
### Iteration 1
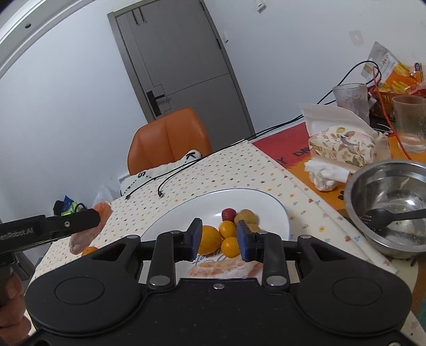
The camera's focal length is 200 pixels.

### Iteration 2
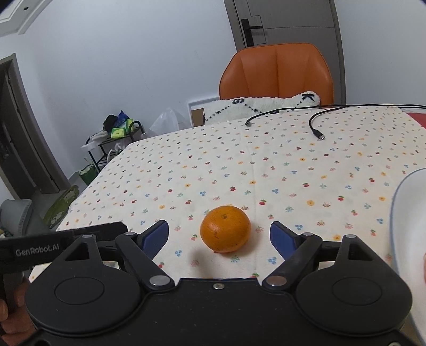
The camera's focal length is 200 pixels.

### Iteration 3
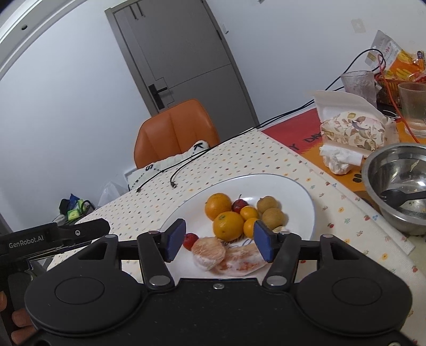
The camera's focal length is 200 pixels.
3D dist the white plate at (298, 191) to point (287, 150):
18.4 centimetres
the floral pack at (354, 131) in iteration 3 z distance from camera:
26.7 centimetres
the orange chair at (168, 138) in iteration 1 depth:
99.2 centimetres
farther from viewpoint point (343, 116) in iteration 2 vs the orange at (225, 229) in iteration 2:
point (343, 116) in iteration 2
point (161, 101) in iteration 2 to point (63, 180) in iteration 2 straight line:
179.5 centimetres
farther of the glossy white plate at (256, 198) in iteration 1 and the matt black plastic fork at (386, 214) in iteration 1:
the glossy white plate
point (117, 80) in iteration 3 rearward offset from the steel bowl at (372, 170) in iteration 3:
125.9 centimetres
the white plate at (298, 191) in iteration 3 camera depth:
22.9 centimetres
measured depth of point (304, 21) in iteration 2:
108.8 centimetres
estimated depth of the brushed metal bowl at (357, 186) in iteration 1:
19.0 centimetres
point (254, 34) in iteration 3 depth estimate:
107.1 centimetres
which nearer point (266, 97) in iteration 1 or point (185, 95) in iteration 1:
point (266, 97) in iteration 1
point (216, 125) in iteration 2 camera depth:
43.8 centimetres
